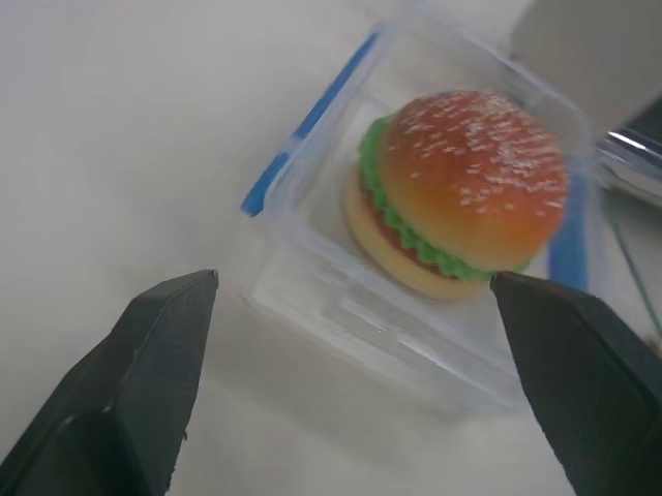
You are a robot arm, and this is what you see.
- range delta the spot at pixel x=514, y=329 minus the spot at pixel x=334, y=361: -7.4 centimetres.
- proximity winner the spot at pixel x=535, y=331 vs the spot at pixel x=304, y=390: The spot at pixel x=535, y=331.
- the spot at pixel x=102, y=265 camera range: 15.3 centimetres.
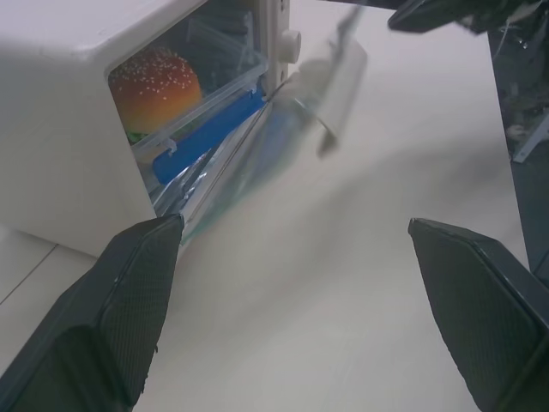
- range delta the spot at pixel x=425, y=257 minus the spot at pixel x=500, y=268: 2.8 centimetres.
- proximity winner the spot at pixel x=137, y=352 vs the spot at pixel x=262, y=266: The spot at pixel x=137, y=352.
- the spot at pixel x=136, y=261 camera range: 6.8 centimetres.
